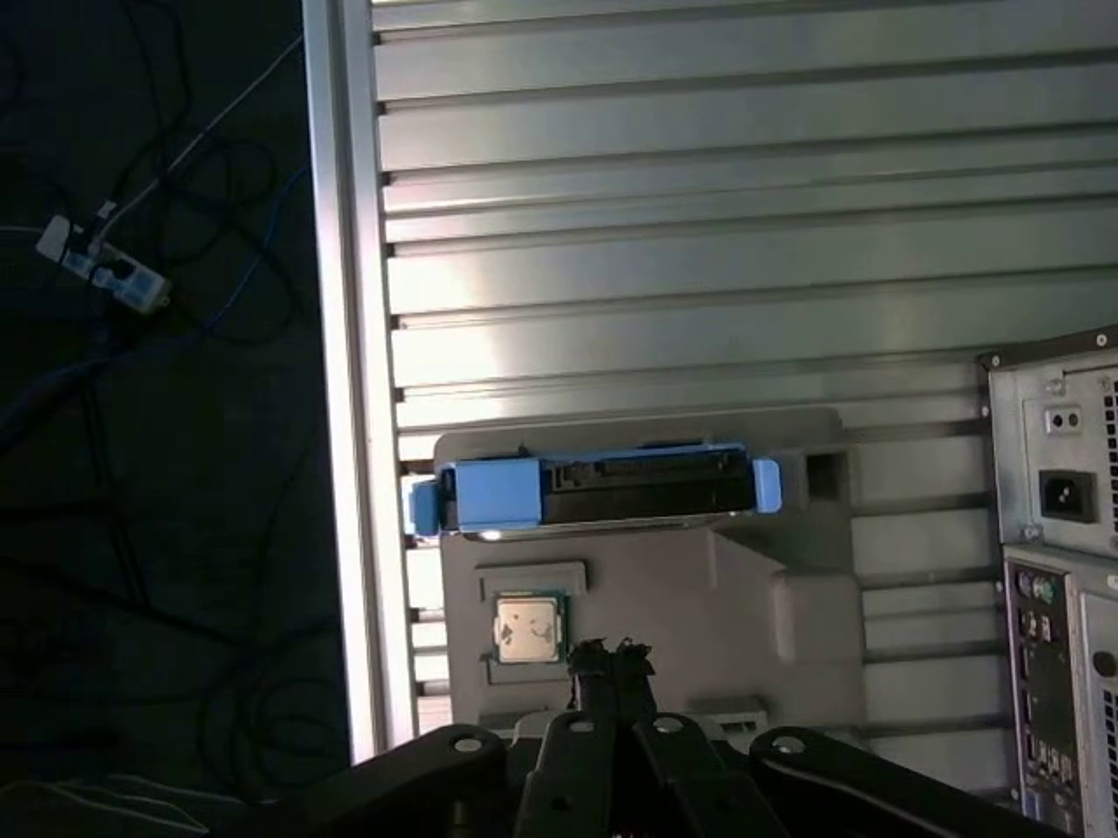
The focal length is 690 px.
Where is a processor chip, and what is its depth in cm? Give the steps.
Position in the image: (530, 620)
Edges: (495, 628), (561, 628)
Size in pixels = 561 - 495 = 66 px
Actual size ~ 3.3 cm
Distance = focal length * actual size / size in pixels = 690 * 3.3 / 66 = 34.5 cm
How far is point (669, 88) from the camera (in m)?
0.38
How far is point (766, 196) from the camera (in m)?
0.37
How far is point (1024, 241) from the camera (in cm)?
37.2
